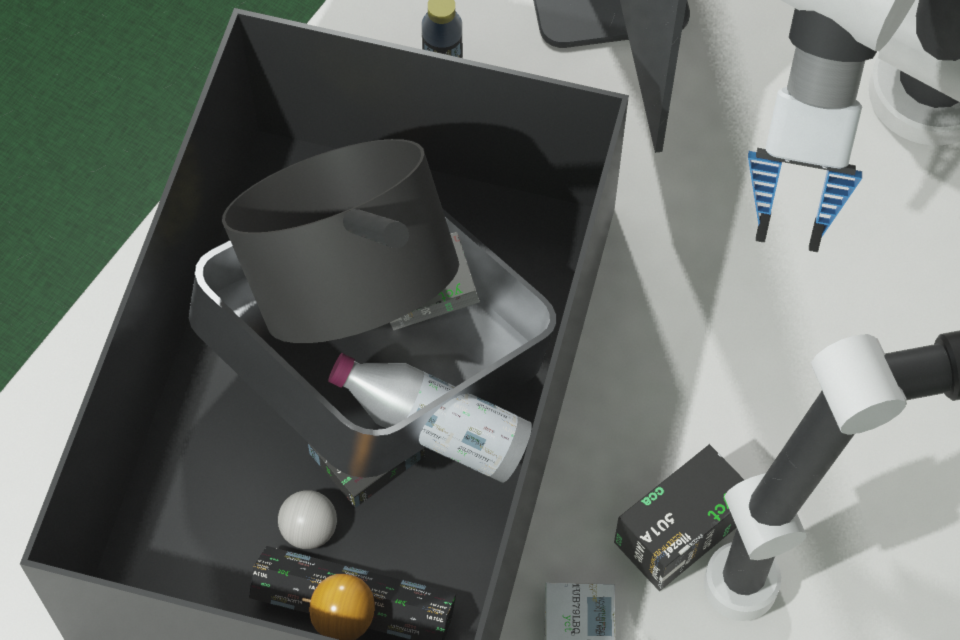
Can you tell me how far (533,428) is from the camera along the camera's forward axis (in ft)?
5.84

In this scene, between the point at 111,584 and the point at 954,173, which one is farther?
the point at 954,173

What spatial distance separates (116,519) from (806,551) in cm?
67.7

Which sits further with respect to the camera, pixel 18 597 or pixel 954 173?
pixel 954 173

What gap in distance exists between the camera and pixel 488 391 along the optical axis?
193.3cm

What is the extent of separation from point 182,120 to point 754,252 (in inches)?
50.11

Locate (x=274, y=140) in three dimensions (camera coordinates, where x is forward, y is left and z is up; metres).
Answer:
(2.168, 0.222, 0.194)

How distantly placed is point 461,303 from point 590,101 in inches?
9.27

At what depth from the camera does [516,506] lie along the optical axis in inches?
68.75

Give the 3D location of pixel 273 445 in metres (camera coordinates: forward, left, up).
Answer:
(2.007, 0.207, -0.126)

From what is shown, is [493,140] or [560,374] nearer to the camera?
[560,374]

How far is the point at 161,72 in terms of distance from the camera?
3.15 m

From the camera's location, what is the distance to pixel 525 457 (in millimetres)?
1767

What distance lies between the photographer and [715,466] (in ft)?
6.32

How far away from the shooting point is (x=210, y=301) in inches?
74.70

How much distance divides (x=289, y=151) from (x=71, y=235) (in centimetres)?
95.1

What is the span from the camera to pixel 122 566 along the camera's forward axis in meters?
1.95

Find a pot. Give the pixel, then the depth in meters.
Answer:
(334, 253), 1.797 meters
